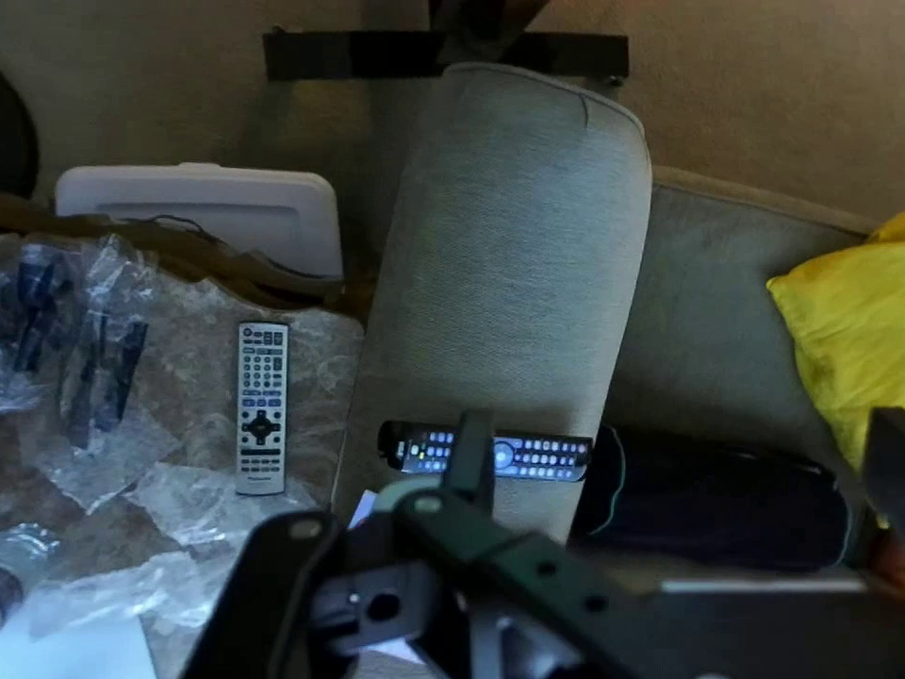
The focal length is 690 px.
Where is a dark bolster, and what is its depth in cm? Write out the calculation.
Position in the image: (727, 500)
Edges: (707, 563), (724, 442)
Apparent span = sqrt((724 - 707)**2 + (563 - 442)**2) = 122 px
Actual span ~ 16.8 cm
Distance = focal length * actual span / apparent span = 690 * 16.8 / 122 = 95.0 cm
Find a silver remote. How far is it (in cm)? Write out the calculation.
Position in the image: (261, 411)
Edges: (259, 495), (263, 322)
Apparent span = sqrt((263 - 259)**2 + (495 - 322)**2) = 173 px
Actual span ~ 19.3 cm
Distance = focal length * actual span / apparent span = 690 * 19.3 / 173 = 77.0 cm
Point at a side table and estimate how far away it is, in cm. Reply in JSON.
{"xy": [319, 378], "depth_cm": 79.0}
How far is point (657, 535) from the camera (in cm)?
89.9
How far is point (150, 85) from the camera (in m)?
1.16
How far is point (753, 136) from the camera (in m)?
1.39
